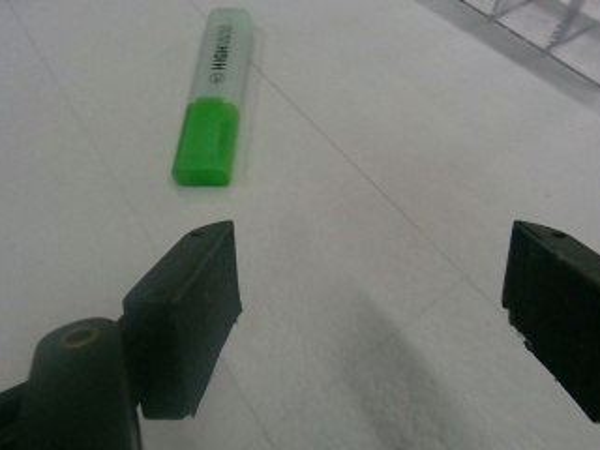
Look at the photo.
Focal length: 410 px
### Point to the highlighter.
(212, 92)

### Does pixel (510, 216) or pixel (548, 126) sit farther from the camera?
pixel (548, 126)

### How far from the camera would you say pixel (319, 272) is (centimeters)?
about 16.0 centimetres

